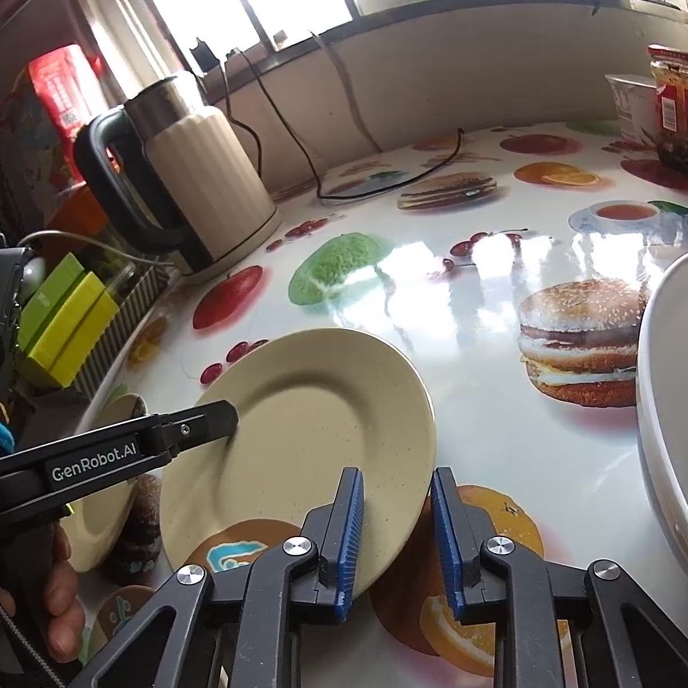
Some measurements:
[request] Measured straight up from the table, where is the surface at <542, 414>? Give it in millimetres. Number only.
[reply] 0
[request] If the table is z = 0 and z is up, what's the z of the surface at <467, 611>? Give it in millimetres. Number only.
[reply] 45
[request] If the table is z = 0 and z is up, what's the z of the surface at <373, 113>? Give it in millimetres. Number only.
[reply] 61
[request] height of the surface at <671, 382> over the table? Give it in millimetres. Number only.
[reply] 52
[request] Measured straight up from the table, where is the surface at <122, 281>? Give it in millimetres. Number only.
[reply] 48
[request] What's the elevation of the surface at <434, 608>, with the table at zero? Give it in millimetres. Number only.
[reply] 0
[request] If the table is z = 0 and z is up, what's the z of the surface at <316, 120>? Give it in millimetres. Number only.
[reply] 82
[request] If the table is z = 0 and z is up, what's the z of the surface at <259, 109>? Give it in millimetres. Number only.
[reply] 143
